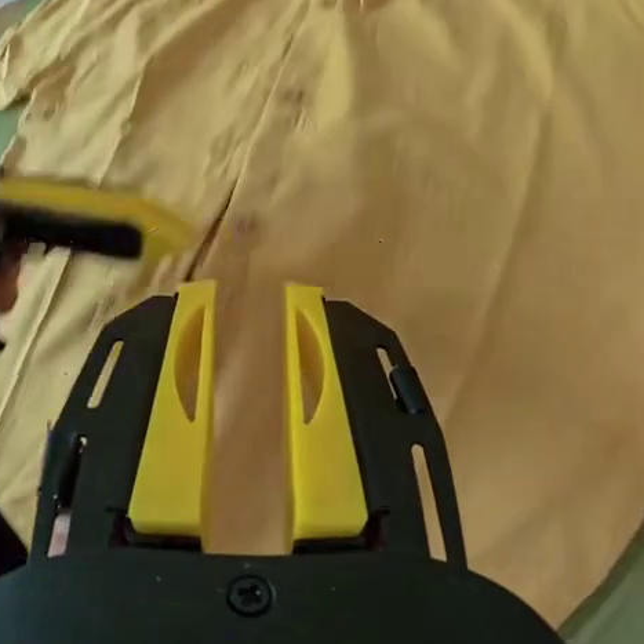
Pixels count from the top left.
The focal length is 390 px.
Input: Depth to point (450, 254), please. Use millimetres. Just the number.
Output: 219
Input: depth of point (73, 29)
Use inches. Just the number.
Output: 13.0
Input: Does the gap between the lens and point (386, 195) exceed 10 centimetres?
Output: yes
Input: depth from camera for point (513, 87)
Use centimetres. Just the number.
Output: 22.4
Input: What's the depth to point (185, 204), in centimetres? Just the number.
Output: 26.2
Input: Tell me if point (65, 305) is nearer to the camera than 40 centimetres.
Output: yes
